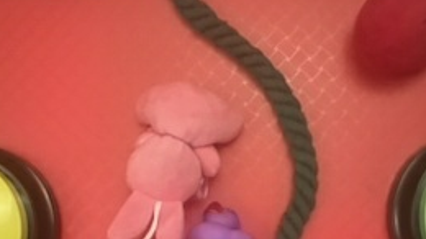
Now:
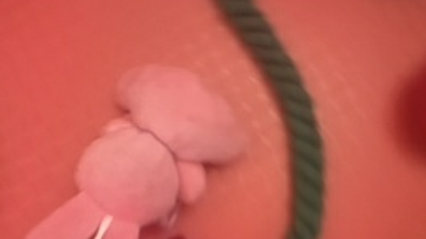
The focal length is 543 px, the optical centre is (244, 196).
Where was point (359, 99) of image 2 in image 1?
[319, 60]
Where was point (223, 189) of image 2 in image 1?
[235, 158]
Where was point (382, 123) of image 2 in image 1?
[343, 72]
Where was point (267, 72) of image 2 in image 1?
[243, 63]
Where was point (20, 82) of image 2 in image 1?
[67, 130]
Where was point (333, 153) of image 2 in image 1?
[311, 107]
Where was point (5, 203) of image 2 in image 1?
[85, 219]
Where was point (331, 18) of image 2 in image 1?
[279, 6]
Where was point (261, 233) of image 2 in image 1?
[275, 184]
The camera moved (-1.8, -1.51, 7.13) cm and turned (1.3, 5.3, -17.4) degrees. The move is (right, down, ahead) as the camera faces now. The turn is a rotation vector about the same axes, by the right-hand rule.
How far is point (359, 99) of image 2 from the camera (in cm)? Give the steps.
Match in image 1: (319, 60)
Lens distortion: small
Without the rotation = (319, 60) rotated by (-1.3, -5.3, 17.4) degrees = (303, 95)
Disparity in x = 303 − 359 = -56 px
Pixels from centre = 303 − 244 = 59 px
Depth = (focal length × move right − pixels from centre × move ahead) / disparity = (543 × (-1.8) − 59 × 7.13) / (-56) = (-977.4 − 420.67) / (-56) = -1398.07 / (-56) = 25.0 cm
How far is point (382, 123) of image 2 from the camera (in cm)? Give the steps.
Match in image 1: (343, 72)
Lens distortion: small
Without the rotation = (343, 72) rotated by (-1.3, -5.3, 17.4) degrees = (322, 114)
Disparity in x = 322 − 382 = -60 px
Pixels from centre = 322 − 244 = 78 px
Depth = (focal length × move right − pixels from centre × move ahead) / disparity = (543 × (-1.8) − 78 × 7.13) / (-60) = (-977.4 − 556.14) / (-60) = -1533.54 / (-60) = 25.6 cm
